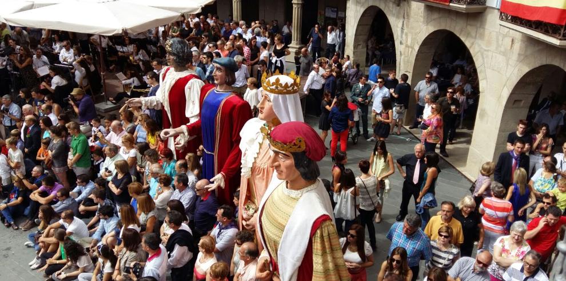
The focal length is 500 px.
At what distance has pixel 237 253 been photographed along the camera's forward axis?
16.3 ft

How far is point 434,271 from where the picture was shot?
4.48 meters

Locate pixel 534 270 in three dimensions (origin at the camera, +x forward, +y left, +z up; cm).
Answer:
(471, -237, -122)

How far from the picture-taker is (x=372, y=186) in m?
6.57

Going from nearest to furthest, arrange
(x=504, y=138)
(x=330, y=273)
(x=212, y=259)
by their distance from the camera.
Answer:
(x=330, y=273)
(x=212, y=259)
(x=504, y=138)

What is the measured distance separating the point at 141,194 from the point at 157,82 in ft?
11.5

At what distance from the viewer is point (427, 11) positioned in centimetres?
1106

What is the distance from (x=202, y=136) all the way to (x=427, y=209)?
3.36 m

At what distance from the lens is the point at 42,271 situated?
6.60 meters

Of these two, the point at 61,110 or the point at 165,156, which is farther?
the point at 61,110

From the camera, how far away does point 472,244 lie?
592cm

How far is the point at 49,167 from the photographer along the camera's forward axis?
27.3 ft

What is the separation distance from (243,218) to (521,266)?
9.09 feet

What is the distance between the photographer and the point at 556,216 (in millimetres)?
5613

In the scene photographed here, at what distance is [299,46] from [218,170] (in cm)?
1426

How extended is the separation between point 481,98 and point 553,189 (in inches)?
119

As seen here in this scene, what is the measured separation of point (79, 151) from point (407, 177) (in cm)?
501

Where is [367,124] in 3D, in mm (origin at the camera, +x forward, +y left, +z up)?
(11898, -2023, 381)

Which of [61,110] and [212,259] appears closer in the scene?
[212,259]

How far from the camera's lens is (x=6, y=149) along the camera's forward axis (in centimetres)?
833

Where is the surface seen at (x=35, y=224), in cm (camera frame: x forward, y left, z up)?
(777, 384, -131)

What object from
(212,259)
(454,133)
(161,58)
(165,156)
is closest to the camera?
(212,259)

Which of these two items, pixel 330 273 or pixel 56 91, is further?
pixel 56 91
